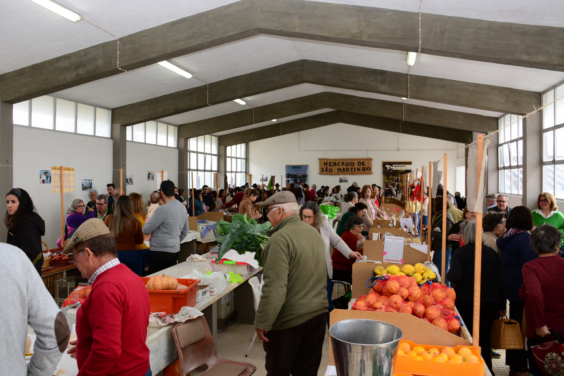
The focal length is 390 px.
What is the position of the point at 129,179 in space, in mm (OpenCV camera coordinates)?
(-4183, -242, 10797)

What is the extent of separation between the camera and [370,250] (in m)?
4.44

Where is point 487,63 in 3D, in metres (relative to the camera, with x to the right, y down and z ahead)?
(3.65, -2.22, 7.01)

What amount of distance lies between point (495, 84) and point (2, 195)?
371 inches

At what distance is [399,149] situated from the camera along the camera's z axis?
17000 millimetres

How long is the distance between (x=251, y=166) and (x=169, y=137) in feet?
20.4

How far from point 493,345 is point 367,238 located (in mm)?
3011

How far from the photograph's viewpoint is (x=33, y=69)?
6.62m

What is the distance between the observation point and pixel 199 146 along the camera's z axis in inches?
596

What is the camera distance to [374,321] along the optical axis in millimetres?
1358

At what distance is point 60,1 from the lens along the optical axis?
4.93m

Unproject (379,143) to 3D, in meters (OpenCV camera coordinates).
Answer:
(4.28, -1.92, 17.20)

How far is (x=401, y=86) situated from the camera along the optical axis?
27.6 ft

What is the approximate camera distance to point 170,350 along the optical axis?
2492mm

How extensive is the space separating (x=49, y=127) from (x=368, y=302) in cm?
822

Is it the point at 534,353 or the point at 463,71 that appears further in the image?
the point at 463,71

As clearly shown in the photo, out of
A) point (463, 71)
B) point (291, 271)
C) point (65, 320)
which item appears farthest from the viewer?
point (463, 71)

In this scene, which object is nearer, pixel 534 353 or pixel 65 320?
pixel 65 320

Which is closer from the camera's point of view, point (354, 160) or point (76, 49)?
point (76, 49)

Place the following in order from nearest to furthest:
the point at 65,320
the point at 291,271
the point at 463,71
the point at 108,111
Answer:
the point at 65,320, the point at 291,271, the point at 463,71, the point at 108,111

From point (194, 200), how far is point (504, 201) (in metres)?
6.83

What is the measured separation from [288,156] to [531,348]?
1593 cm

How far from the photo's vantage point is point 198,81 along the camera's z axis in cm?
914
